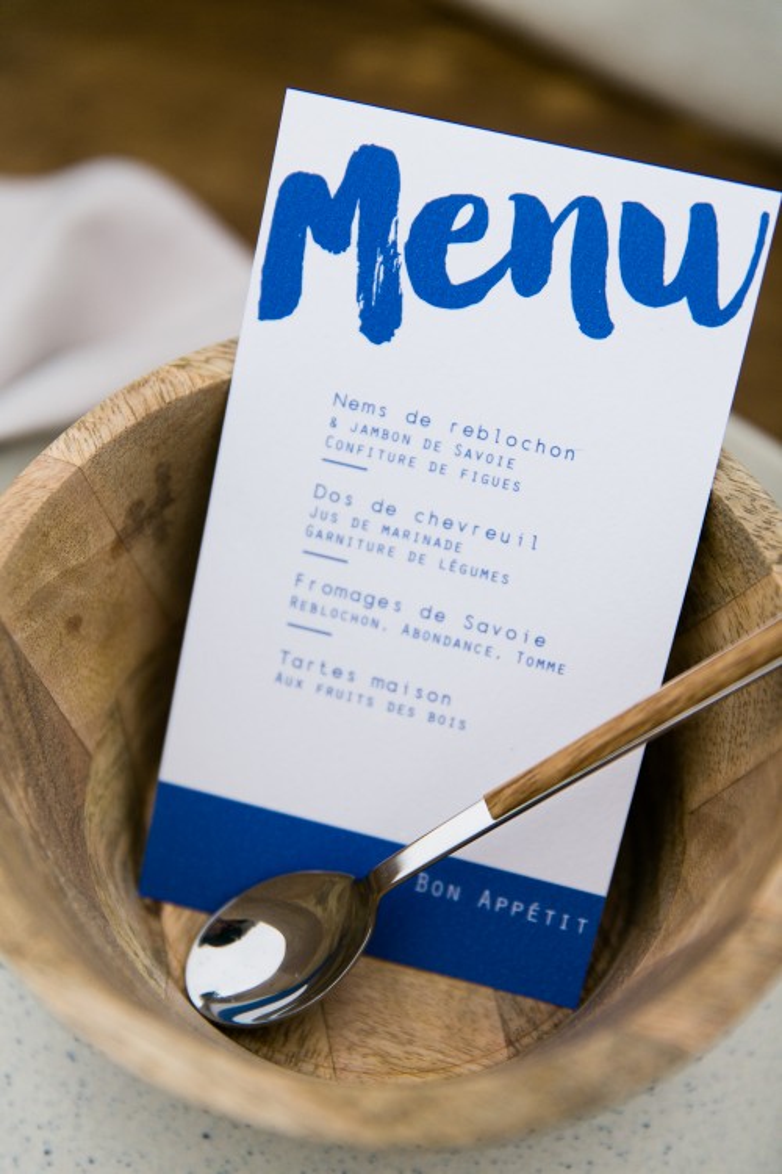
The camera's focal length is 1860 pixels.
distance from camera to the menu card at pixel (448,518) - 41.2cm
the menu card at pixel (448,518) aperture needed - 10.6cm
